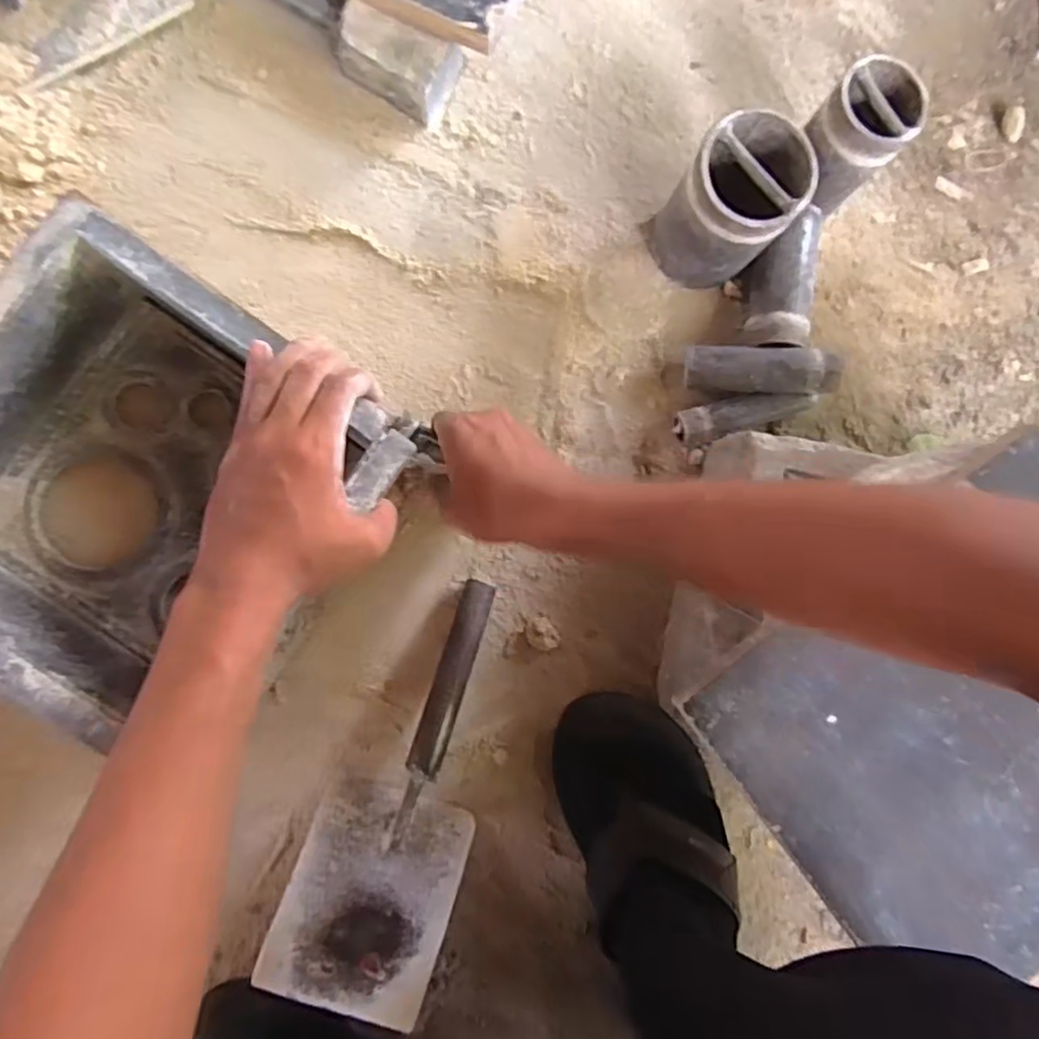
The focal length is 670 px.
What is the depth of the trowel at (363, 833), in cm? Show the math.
Opposite edges: (475, 578), (328, 1012)
True size ≈ 31.4 cm
Size in the image = √((475 - 328)² + (1012 - 578)²) = 458 px
Distance = focal length · true size / size in the image = 670 · 31.4 / 458 = 45.9 cm
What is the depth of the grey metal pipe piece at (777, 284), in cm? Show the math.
Opposite edges: (809, 204), (792, 347)
True size ≈ 10.8 cm
Size in the image = √((809 - 792)² + (347 - 204)²) = 144 px
Distance = focal length · true size / size in the image = 670 · 10.8 / 144 = 50.3 cm
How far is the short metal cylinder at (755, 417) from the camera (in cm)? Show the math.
Opposite edges: (677, 438), (819, 395)
True size ≈ 11.3 cm
Size in the image = √((819 - 677)² + (438 - 395)²) = 148 px
Distance = focal length · true size / size in the image = 670 · 11.3 / 148 = 51.2 cm
